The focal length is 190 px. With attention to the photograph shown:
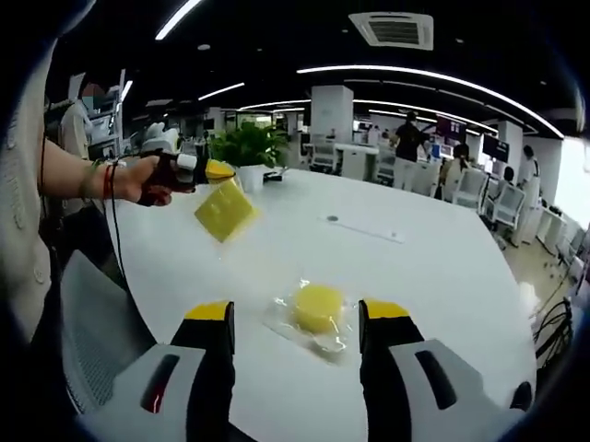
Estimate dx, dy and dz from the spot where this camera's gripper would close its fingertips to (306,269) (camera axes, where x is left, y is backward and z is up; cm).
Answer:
(-1.1, -29.9, -6.0)

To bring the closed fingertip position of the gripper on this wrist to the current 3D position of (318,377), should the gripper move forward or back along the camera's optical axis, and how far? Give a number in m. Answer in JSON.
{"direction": "forward", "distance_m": 0.076}

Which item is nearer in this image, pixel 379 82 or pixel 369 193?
pixel 369 193

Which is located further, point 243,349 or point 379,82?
point 379,82

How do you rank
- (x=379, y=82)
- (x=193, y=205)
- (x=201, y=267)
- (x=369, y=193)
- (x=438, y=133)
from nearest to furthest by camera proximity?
(x=201, y=267) < (x=193, y=205) < (x=369, y=193) < (x=438, y=133) < (x=379, y=82)

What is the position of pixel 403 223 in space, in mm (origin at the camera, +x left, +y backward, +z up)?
(-386, -631, -19)

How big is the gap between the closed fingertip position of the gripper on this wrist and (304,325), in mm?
196

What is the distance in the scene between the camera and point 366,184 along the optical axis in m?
1.077

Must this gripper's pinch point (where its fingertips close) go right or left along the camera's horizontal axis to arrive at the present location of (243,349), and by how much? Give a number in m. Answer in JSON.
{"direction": "left", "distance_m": 0.093}

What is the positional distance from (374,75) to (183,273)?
5.678 metres

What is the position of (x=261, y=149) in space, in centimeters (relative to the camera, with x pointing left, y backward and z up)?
(15.3, -80.3, 29.8)

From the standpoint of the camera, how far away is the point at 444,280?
35.7cm

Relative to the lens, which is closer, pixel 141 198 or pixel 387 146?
pixel 141 198

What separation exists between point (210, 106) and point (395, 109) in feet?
19.237

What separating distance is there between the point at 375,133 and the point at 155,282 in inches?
240.19

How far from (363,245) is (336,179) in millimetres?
725

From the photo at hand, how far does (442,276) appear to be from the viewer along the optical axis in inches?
14.54

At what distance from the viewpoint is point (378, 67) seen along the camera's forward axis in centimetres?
285.6

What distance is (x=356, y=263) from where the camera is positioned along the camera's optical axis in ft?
1.446

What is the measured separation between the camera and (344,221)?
25.24 inches

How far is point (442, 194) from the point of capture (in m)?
2.168

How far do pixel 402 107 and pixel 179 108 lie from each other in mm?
7056

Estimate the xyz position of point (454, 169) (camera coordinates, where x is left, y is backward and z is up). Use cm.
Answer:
(-209.9, -191.0, 64.2)

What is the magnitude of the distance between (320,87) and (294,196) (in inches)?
219.62

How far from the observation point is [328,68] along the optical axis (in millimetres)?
3355

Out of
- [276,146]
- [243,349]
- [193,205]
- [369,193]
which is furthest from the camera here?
[369,193]

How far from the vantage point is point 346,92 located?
4.798m
